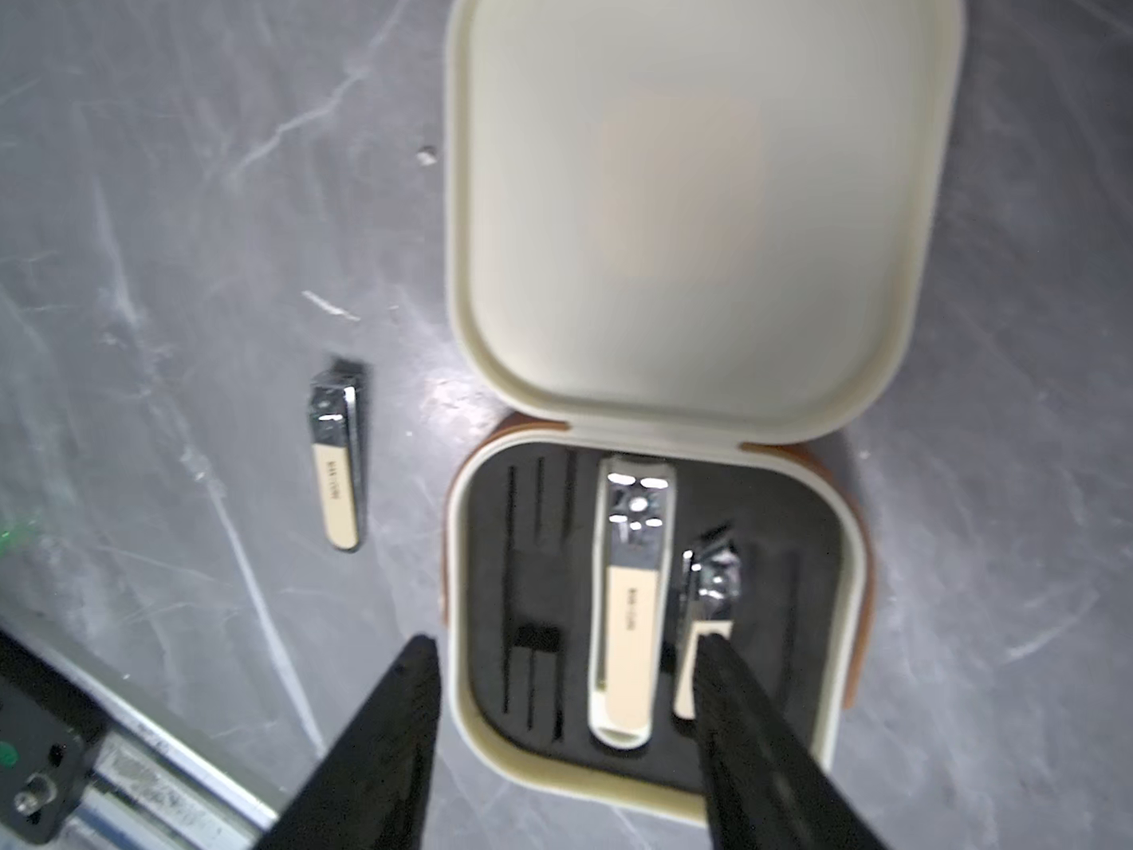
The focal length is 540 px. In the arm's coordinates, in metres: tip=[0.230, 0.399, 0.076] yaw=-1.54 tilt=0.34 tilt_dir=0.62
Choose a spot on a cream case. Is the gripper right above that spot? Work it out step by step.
Cream case: at (698, 184)
Where the gripper would land: (575, 524)
Error right in the picture ≈ 0.028 m
Error up in the picture ≈ 0.084 m
Picture right, in the arm's axes = (cos(yaw), sin(yaw)) = (cos(-1.54), sin(-1.54)) = (0.031, -1.000)
Picture up, in the arm's axes = (-sin(yaw), cos(yaw)) = (1.000, 0.031)
Move = error right × picture right + error up × picture up = 0.028 × (0.031, -1.000) + 0.084 × (1.000, 0.031) = (0.085, -0.025) m
Target = tip + move = (0.230, 0.399) + (0.085, -0.025) = (0.315, 0.374) m
Distance to move = √(0.085² + (-0.025)²) = 0.089 m
Lined up (within 0.02 m)? 0.089 ≥ 0.02, so no
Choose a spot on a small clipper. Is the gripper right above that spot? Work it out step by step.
Small clipper: at (710, 588)
Where the gripper would land: (575, 524)
Error right in the picture ≈ 0.037 m
Error up in the picture ≈ -0.012 m
Picture right, in the arm's axes = (cos(yaw), sin(yaw)) = (cos(-1.54), sin(-1.54)) = (0.031, -1.000)
Picture up, in the arm's axes = (-sin(yaw), cos(yaw)) = (1.000, 0.031)
Move = error right × picture right + error up × picture up = 0.037 × (0.031, -1.000) + (-0.012) × (1.000, 0.031) = (-0.011, -0.037) m
Target = tip + move = (0.230, 0.399) + (-0.011, -0.037) = (0.219, 0.362) m
Distance to move = √((-0.011)² + (-0.037)²) = 0.039 m
Lined up (within 0.02 m)? 0.039 ≥ 0.02, so no
